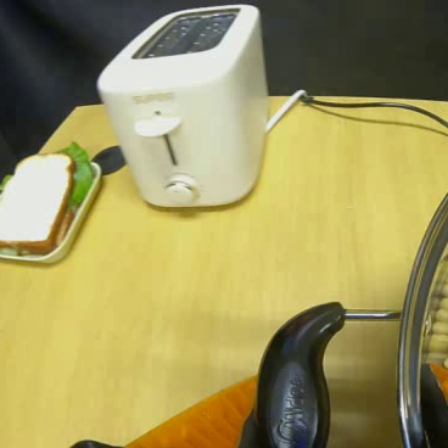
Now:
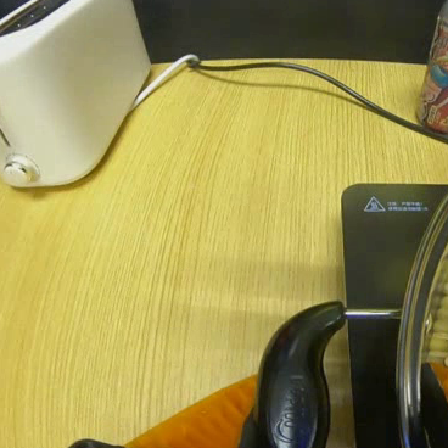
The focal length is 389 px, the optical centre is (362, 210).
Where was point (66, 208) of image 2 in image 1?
[219, 229]
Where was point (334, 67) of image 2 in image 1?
[434, 107]
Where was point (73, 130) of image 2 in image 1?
[239, 153]
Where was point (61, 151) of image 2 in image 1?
[228, 172]
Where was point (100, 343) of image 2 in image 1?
hidden
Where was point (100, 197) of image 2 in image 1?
[266, 217]
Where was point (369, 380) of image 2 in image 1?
out of view
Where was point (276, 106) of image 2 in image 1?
[400, 140]
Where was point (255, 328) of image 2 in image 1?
hidden
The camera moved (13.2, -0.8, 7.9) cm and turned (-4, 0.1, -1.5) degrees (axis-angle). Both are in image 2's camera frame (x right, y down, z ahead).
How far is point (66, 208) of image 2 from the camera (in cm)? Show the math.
Same point in image 1: (219, 229)
Lens distortion: too large to triangulate
Estimated depth ≈ 26.5 cm
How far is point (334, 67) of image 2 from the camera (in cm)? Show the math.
Same point in image 1: (434, 107)
Lens distortion: too large to triangulate
Estimated depth ≈ 42.5 cm
